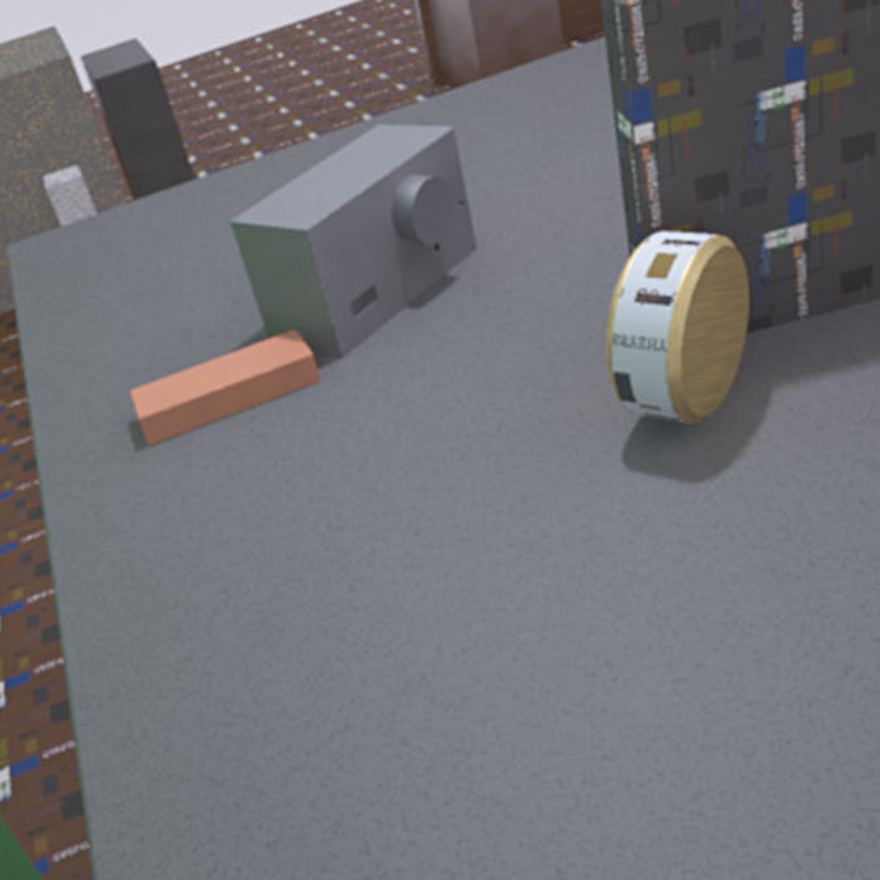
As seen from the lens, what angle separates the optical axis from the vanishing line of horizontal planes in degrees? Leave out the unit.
34

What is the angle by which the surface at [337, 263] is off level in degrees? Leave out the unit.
90

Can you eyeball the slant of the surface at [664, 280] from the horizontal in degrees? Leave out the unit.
31

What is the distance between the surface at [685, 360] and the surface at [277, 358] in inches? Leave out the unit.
10

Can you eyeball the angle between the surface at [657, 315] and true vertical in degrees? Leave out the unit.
38

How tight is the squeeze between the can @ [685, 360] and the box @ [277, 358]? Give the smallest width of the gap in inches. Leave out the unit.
7

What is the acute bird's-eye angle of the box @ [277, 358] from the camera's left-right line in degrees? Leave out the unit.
22

